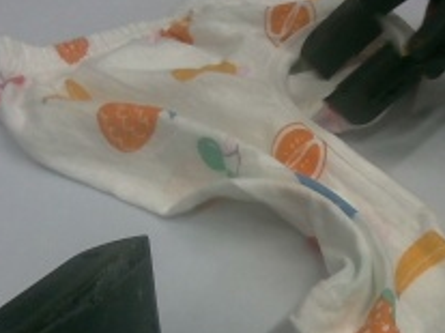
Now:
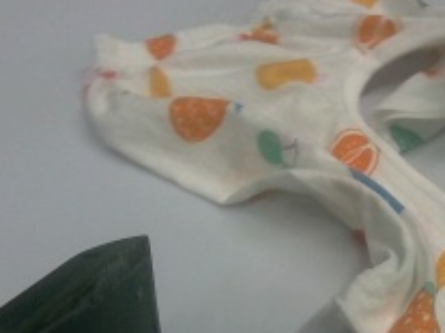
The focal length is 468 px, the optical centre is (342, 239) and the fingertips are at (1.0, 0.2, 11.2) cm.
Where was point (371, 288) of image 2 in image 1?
[326, 301]
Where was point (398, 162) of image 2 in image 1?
[349, 155]
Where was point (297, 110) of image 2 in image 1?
[232, 114]
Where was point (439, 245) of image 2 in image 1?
[398, 247]
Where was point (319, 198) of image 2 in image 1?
[268, 205]
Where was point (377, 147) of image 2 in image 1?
[323, 141]
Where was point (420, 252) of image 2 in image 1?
[377, 258]
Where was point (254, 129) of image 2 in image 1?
[192, 137]
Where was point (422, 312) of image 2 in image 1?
[381, 323]
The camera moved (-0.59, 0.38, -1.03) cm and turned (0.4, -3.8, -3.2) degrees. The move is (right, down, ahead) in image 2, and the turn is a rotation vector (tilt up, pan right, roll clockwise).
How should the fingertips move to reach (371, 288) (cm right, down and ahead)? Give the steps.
In image 1: (326, 301)
Lens distortion: small
Corrected for the turn = (326, 301) rotated by (-0.4, 3.8, 3.2) degrees = (354, 304)
Parallax in x = 354 - 371 = -17 px
Pixels from centre = 354 - 342 = 12 px
Depth = (focal length * move right - pixels from centre * move ahead) / parallax = (468 * (-0.59) - 12 * (-1.03)) / (-17) = (-276.12 - (-12.36)) / (-17) = -263.76 / (-17) = 15.5 cm
Right of the camera = (x - centre x) * depth / focal length = (371 - 342) * 15.5 / 468 = 1.0 cm
Down from the camera = (y - centre y) * depth / focal length = (288 - 239) * 15.5 / 468 = 1.6 cm
Offset = (right, down, depth) - fingertips = (1.0, 1.6, 15.5) - (1.0, 0.2, 11.2) = (0.0, 1.4, 4.3) cm
Between the fingers? no
